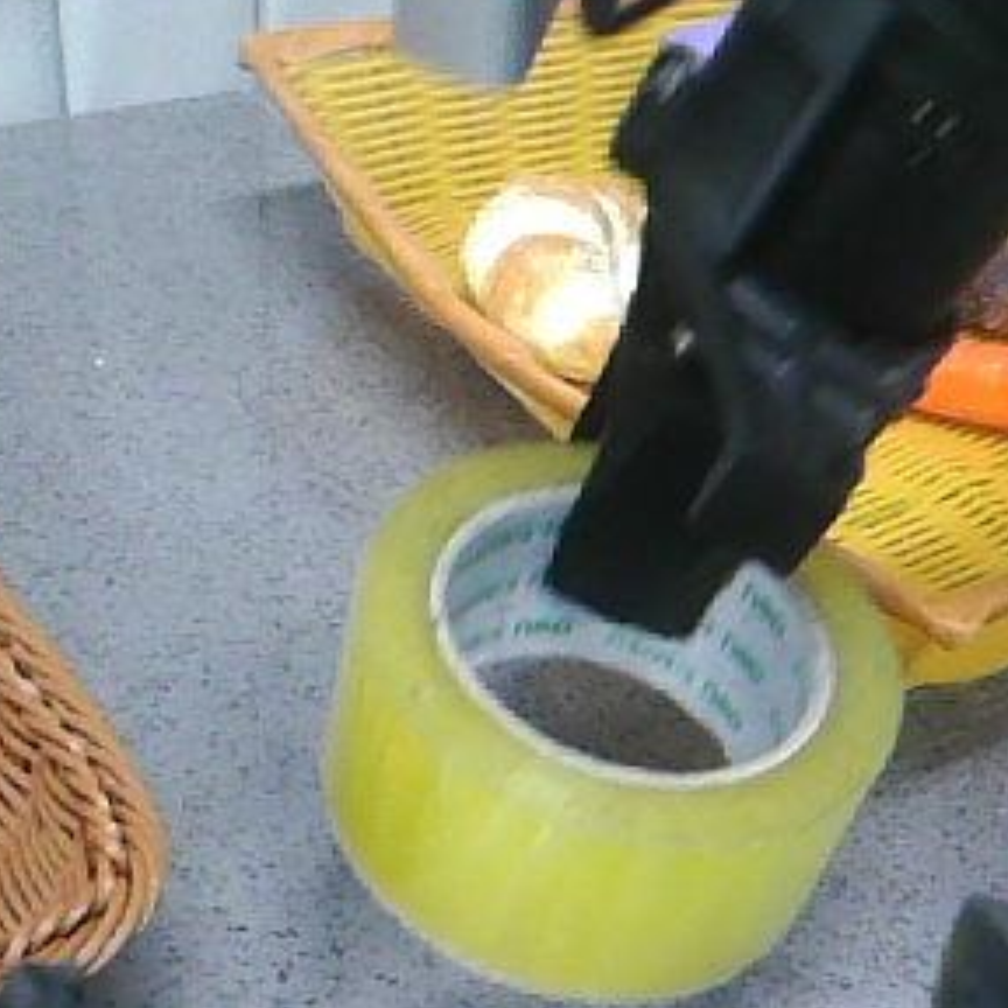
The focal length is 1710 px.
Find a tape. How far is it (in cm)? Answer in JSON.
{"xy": [530, 810], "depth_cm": 29.6}
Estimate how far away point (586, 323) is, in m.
0.573
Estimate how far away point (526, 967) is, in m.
0.321
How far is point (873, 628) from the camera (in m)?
0.349
